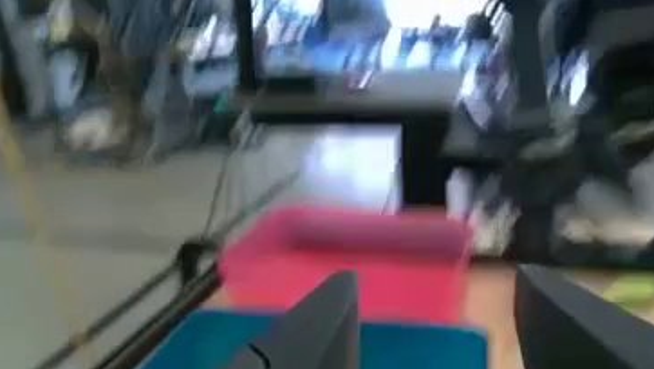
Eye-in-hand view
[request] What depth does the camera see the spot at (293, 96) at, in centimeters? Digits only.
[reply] 117.3
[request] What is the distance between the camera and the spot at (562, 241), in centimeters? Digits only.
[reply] 73.3
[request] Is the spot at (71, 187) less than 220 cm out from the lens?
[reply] No.
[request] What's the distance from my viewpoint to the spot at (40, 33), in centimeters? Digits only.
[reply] 491.9
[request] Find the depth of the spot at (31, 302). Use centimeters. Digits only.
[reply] 260.5
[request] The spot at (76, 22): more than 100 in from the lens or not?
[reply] Yes.
